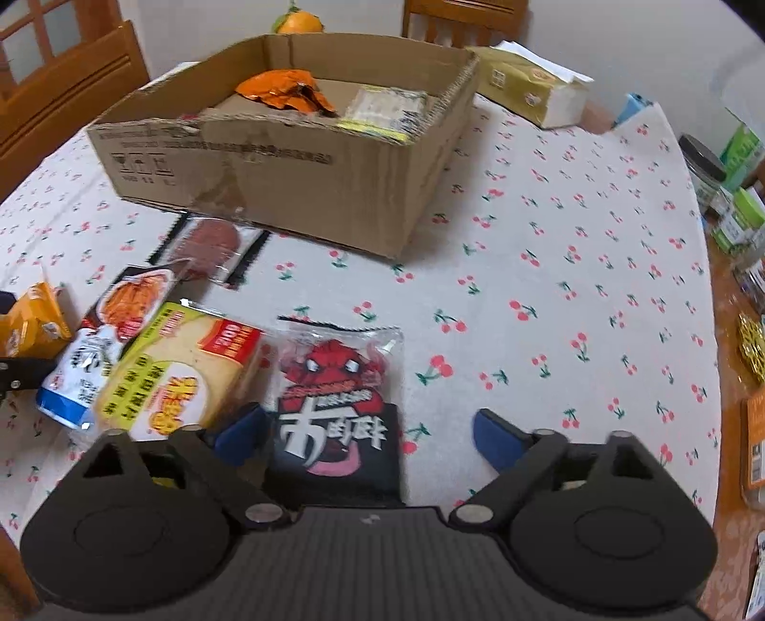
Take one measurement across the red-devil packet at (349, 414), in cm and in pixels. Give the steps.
True span ≈ 5.1 cm
Endpoints: (274, 414), (398, 415)
Apparent span = √((398 − 274)² + (415 − 414)²) = 124 px
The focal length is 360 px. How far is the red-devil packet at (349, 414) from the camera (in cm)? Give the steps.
Distance = focal length × true span ÷ apparent span = 360 × 5.1 ÷ 124 = 14.8 cm
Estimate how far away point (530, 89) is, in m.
0.291
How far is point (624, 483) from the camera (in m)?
0.055
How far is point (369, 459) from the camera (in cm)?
13.3
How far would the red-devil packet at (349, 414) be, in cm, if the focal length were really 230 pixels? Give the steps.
Distance = focal length × true span ÷ apparent span = 230 × 5.1 ÷ 124 = 9.5 cm
